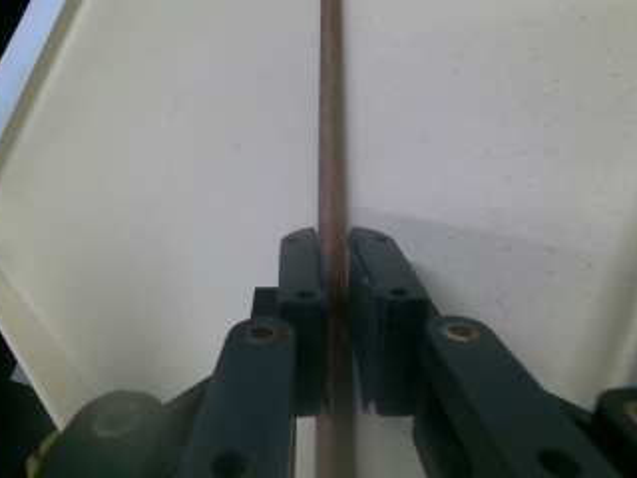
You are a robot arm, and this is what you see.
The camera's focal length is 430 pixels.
### Checking: how far is the spot at 602,114 from my camera right now? Measure in millimetres.
93mm.

### Is the distance from the camera to the spot at 40,281 smaller than the distance from the camera to the spot at 192,164?
No.

### how much further is the spot at 339,186 than the spot at 560,212 from the cam
Measure in millimetres.
23mm.

